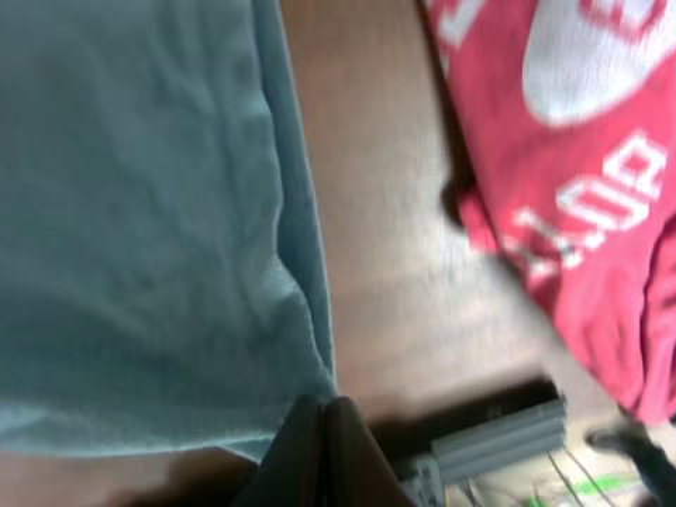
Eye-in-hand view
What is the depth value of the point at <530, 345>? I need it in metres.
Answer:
roughly 0.312 meters
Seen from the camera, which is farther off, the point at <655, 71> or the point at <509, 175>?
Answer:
the point at <509, 175>
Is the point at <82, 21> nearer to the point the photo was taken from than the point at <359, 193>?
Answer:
yes
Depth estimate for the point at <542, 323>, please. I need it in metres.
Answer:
roughly 0.303 meters
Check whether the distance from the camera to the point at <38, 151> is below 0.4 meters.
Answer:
yes
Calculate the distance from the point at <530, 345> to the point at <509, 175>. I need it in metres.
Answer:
roughly 0.153 meters
